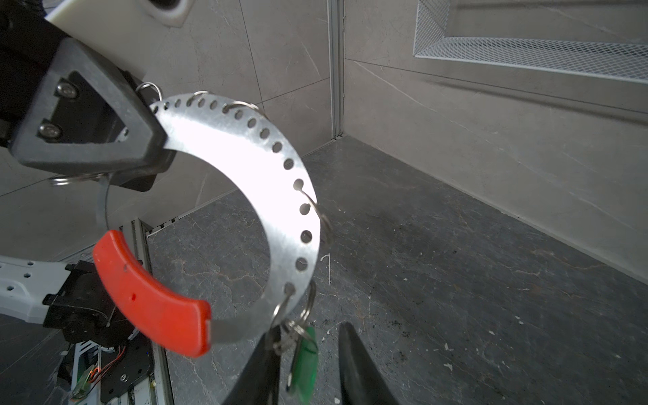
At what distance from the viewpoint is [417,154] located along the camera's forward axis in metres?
0.67

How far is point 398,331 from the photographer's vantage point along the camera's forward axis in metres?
0.37

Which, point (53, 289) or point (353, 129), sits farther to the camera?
point (353, 129)

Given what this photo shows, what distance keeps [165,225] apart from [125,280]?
61.8 centimetres

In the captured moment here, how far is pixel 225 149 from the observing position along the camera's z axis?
92 mm

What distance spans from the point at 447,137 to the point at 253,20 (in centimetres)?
57.1

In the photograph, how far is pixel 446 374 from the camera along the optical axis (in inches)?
12.78

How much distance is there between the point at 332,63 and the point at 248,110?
2.596 ft

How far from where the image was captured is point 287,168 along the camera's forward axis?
80mm

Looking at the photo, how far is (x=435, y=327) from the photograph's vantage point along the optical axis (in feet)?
1.21

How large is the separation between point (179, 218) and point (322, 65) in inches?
24.93

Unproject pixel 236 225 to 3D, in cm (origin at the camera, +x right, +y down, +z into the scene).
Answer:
(-18.8, 5.4, 58.2)

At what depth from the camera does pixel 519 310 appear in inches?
14.60

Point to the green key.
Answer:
(304, 365)

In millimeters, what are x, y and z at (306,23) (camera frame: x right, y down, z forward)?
(-10, -494, 666)

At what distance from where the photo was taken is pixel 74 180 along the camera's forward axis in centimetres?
13.4

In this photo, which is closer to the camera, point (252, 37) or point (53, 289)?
point (53, 289)

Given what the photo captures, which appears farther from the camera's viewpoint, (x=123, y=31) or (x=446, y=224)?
(x=446, y=224)
